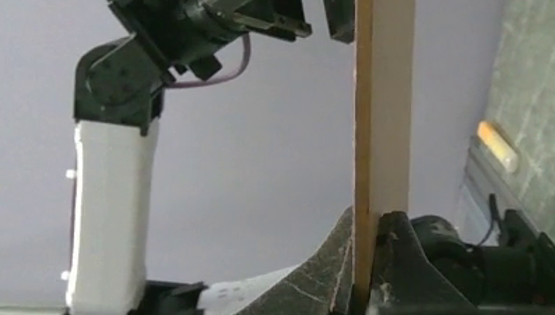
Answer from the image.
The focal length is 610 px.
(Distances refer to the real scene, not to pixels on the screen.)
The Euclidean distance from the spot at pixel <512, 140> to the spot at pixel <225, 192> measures 15.8 inches.
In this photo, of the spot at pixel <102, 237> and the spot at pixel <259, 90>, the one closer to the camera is the spot at pixel <102, 237>.
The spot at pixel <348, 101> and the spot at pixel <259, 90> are 4.7 inches apart.
